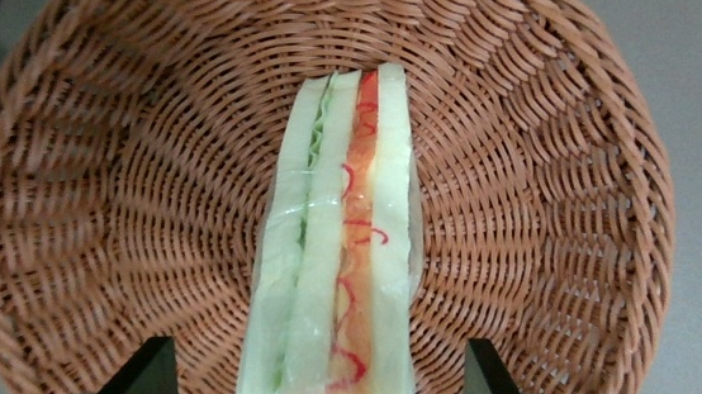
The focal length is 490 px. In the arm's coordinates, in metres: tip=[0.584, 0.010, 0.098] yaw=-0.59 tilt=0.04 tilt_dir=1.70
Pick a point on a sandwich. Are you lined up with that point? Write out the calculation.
Sandwich: at (332, 283)
Going straight down, the gripper lands at: (324, 345)
Error right in the picture ≈ 0.004 m
Error up in the picture ≈ 0.024 m
Picture right, in the arm's axes = (cos(yaw), sin(yaw)) = (cos(-0.59), sin(-0.59)) = (0.831, -0.556)
Picture up, in the arm's axes = (-sin(yaw), cos(yaw)) = (0.556, 0.831)
Move = error right · picture right + error up · picture up = 0.004 · (0.831, -0.556) + 0.024 · (0.556, 0.831) = (0.017, 0.018) m
New position = tip + move = (0.584, 0.010) + (0.017, 0.018) = (0.601, 0.028) m
Distance to move = √(0.017² + 0.018²) = 0.025 m
Lined up (within 0.02 m)? 0.025 ≥ 0.02, so no
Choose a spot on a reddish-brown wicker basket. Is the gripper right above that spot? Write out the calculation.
Reddish-brown wicker basket: at (117, 156)
Going straight down, the gripper lands at: (324, 345)
Error right in the picture ≈ -0.109 m
Error up in the picture ≈ 0.058 m
Picture right, in the arm's axes = (cos(yaw), sin(yaw)) = (cos(-0.59), sin(-0.59)) = (0.831, -0.556)
Picture up, in the arm's axes = (-sin(yaw), cos(yaw)) = (0.556, 0.831)
Move = error right · picture right + error up · picture up = -0.109 · (0.831, -0.556) + 0.058 · (0.556, 0.831) = (-0.058, 0.109) m
New position = tip + move = (0.584, 0.010) + (-0.058, 0.109) = (0.526, 0.119) m
Distance to move = √((-0.058)² + 0.109²) = 0.123 m
Lined up (within 0.02 m)? 0.123 ≥ 0.02, so no
